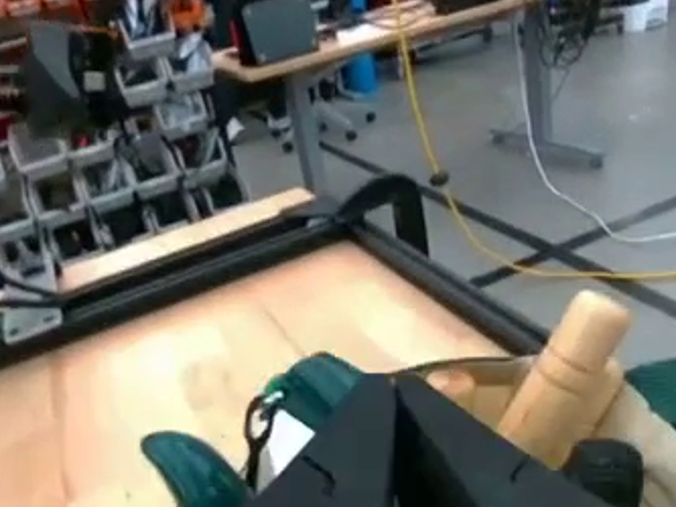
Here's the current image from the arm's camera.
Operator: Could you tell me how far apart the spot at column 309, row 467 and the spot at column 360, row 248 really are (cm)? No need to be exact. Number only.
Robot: 57
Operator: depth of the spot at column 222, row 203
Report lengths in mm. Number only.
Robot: 2327
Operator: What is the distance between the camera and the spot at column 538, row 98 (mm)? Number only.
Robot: 2949
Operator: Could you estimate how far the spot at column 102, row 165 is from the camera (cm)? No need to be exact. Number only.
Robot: 214
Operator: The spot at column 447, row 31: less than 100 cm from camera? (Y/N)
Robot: N
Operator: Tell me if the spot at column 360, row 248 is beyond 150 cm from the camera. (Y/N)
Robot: N
